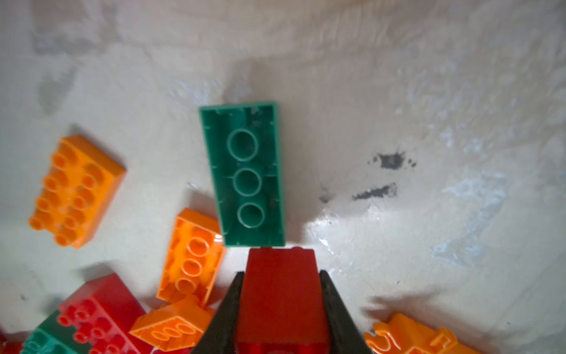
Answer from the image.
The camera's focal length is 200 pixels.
What's the distance between the upturned green brick at <245, 175> and the red brick at <280, 313> (meters)? Return JSON. -> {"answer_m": 0.053}
What's the distance between point <513, 71> and point <291, 83> (meters)? Return JSON. -> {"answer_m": 0.099}
What's the distance between point <499, 248> and point <408, 29> (meters)? Return JSON. -> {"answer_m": 0.127}
What's the distance between point <173, 126> and point <149, 223> (meters)? Return JSON. -> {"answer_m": 0.064}
